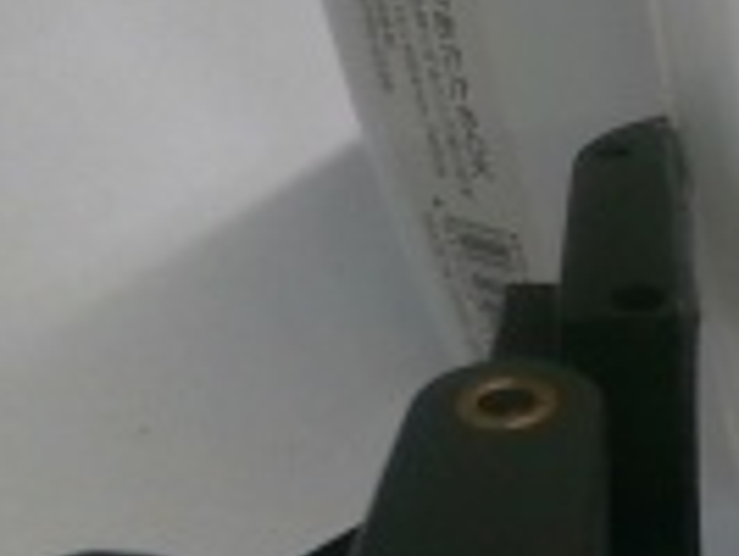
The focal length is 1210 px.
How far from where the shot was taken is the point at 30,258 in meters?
0.172

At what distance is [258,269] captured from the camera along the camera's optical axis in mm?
178

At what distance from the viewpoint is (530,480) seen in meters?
0.067

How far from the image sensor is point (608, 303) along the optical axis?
0.269 feet

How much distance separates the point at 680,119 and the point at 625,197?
1.8cm

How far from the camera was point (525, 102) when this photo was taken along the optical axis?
140mm

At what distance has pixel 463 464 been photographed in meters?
0.069

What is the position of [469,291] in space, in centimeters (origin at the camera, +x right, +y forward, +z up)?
(1.4, 16.7, -0.2)

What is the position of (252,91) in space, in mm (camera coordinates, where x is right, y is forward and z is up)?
(-16, 193, 28)

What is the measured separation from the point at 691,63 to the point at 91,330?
92 mm

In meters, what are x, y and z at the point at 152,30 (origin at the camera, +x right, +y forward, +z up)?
(-0.031, 0.195, 0.037)

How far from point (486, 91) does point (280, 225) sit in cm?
4.7

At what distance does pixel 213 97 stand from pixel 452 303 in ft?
0.162

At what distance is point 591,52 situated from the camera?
12.6 centimetres

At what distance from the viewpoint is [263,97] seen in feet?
0.631

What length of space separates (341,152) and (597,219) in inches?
3.94

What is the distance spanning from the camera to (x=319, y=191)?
186 mm
